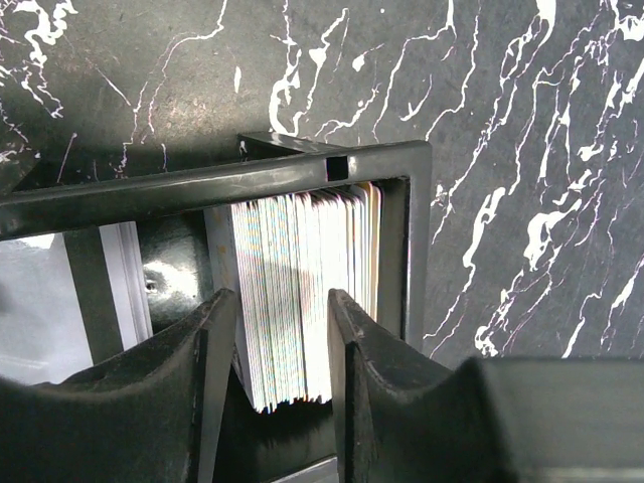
Looking at the spot at pixel (78, 170) and the spot at pixel (494, 134), what sits nearer the lens is the spot at pixel (78, 170).
Looking at the spot at pixel (263, 165) and the spot at pixel (455, 117), what sits nearer the lens is the spot at pixel (263, 165).
Looking at the spot at pixel (571, 124) and the spot at pixel (425, 243), what sits nearer the lens is the spot at pixel (425, 243).
